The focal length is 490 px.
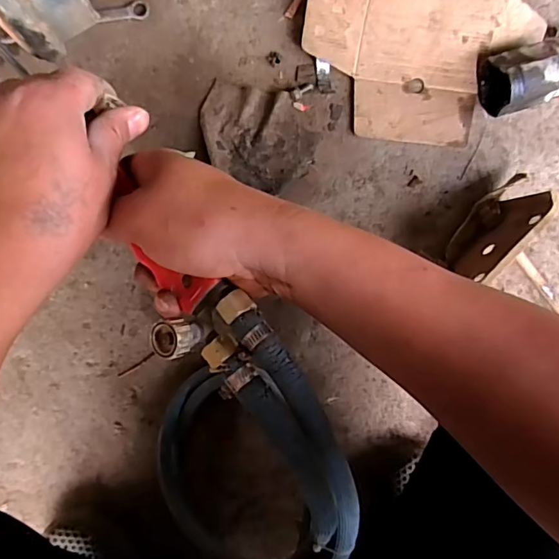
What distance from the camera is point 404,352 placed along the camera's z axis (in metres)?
0.25

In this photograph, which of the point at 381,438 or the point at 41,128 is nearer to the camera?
the point at 41,128

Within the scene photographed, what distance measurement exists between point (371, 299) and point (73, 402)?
508 millimetres

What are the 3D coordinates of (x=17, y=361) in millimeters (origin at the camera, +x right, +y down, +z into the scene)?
(-331, 103, 612)

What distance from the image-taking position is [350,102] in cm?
62.7

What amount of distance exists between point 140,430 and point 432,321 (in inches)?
19.28

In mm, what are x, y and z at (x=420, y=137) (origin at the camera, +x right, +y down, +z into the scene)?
(184, -186, 634)

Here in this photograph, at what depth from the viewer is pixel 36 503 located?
2.034 ft

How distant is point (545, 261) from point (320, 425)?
50.4 centimetres

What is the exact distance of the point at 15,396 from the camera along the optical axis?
61.4 centimetres

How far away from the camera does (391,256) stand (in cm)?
24.6

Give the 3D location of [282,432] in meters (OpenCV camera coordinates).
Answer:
(0.001, 0.086, 0.278)

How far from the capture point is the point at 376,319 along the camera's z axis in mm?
246

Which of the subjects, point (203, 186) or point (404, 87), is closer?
point (203, 186)

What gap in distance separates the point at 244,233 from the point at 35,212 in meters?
0.10

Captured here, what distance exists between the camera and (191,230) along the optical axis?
24.5 cm

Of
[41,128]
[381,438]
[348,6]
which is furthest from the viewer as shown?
[381,438]

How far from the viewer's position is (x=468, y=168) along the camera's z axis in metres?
0.64

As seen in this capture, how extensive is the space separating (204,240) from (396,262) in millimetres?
97

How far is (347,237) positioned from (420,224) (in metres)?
0.42

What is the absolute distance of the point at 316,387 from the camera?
63.9cm

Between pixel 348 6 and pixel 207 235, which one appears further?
pixel 348 6

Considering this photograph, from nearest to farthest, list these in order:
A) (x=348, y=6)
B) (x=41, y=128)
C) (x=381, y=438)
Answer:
(x=41, y=128) → (x=348, y=6) → (x=381, y=438)
